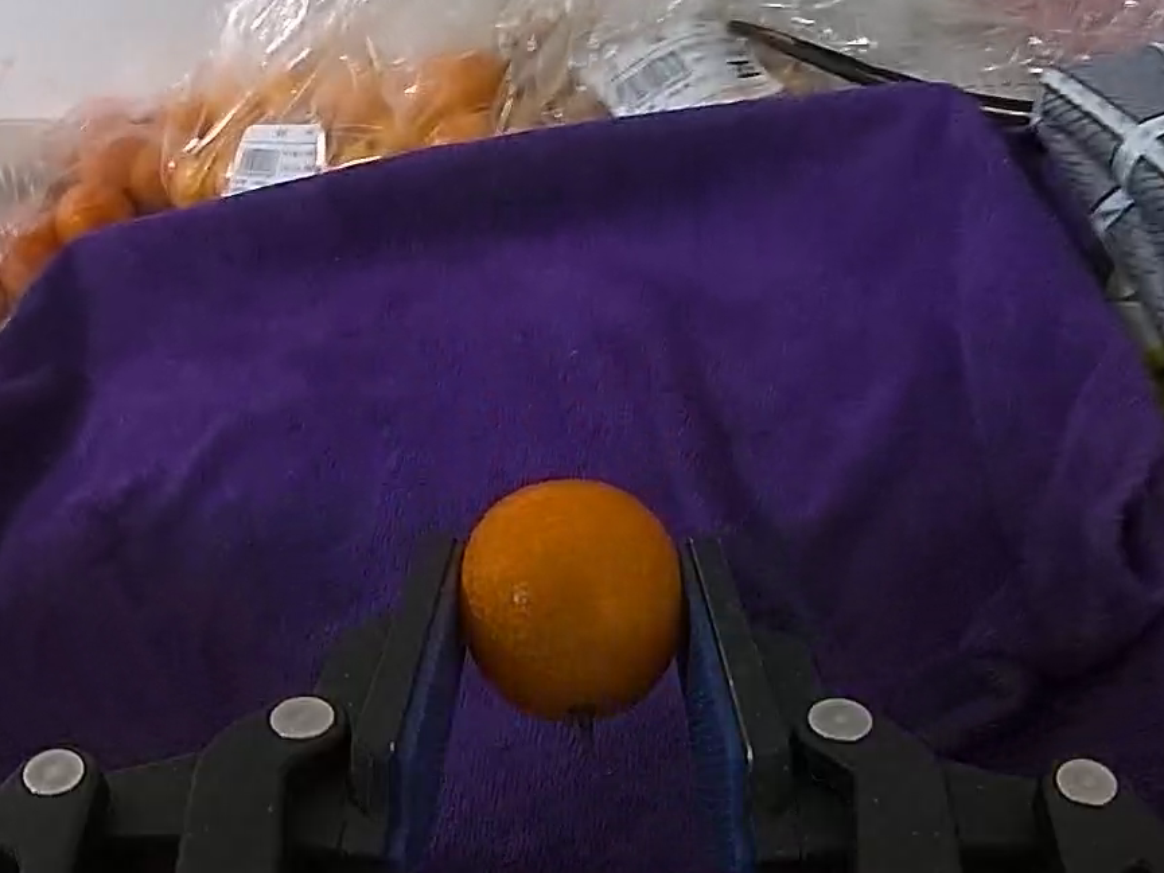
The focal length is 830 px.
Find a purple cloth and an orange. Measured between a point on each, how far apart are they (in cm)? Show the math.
Purple cloth: pixel (820, 327), depth ~ 19.6 cm
Orange: pixel (572, 576), depth ~ 10.7 cm
Offset across the image ~ 7.0 cm
Depth offset = 19.6 - 10.7 = 8.9 cm
Total distance = sqrt(offset across the image**2 + depth offset**2) = sqrt(7.0**2 + 8.9**2) = 11.3 cm
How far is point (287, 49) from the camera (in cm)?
33.9
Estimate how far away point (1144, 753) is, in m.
0.088
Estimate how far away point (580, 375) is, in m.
0.209
